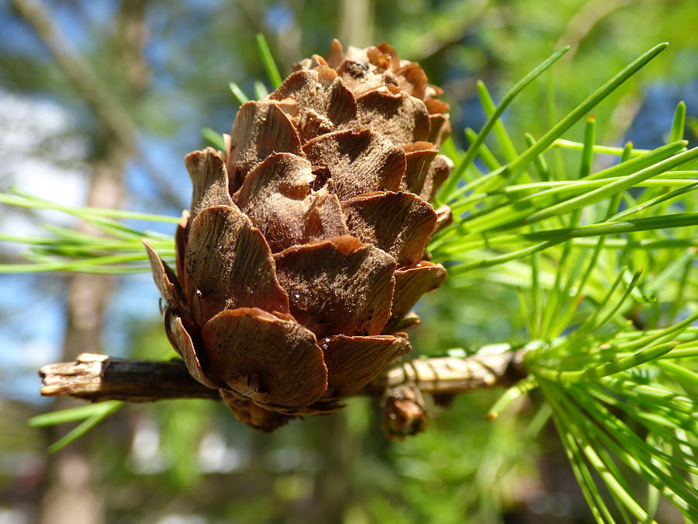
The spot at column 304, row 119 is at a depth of 44 millimeters.
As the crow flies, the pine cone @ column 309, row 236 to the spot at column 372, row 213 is 5 millimeters.
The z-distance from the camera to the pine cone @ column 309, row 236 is 40 millimeters.
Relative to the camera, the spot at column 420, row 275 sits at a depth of 43 millimeters.
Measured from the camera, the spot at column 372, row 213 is 41 millimeters away.
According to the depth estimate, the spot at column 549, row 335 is 59 millimeters from the camera.
